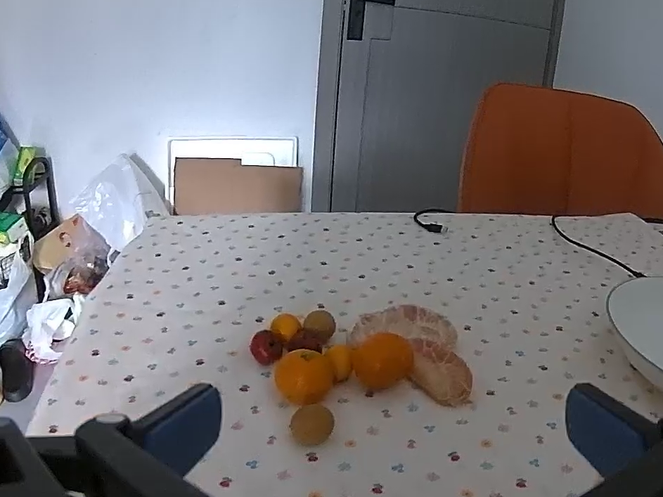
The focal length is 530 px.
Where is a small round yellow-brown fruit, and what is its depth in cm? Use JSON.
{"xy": [310, 427], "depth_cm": 30.7}
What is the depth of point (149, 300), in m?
0.435
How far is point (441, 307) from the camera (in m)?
0.476
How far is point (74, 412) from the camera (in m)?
0.297
